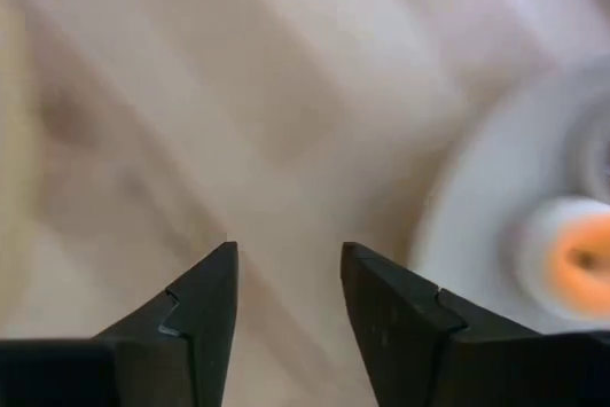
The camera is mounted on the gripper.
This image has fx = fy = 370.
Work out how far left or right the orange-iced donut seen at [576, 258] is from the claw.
That's 10.9 cm to the right.

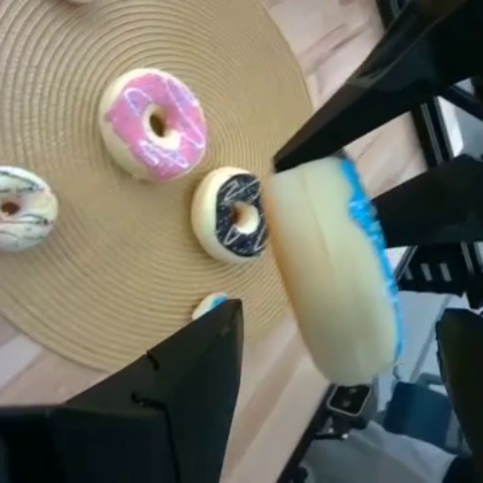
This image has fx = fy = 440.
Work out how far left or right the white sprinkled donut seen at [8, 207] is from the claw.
That's 18.3 cm to the left.

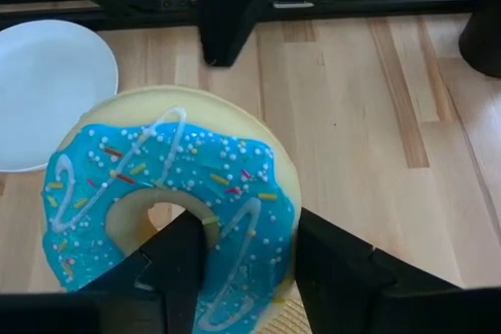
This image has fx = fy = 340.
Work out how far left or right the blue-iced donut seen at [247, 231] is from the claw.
That's 0.3 cm to the left.

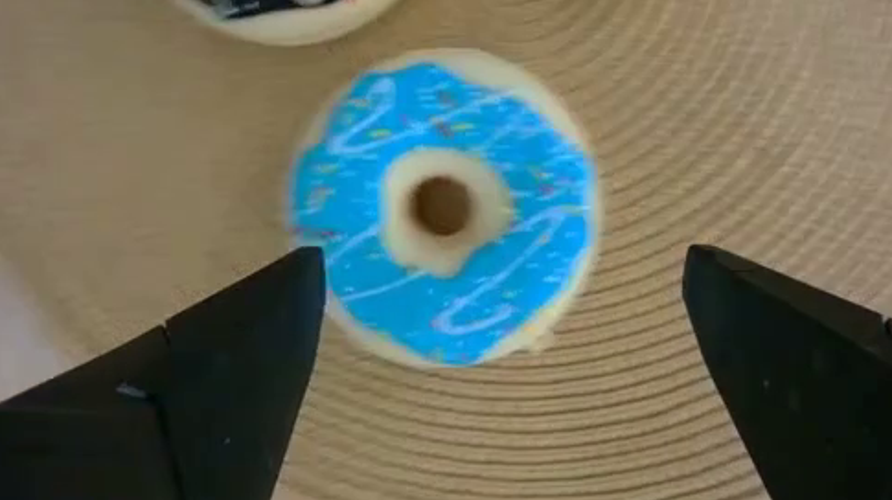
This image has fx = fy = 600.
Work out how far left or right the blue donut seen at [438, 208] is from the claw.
That's 1.7 cm to the left.

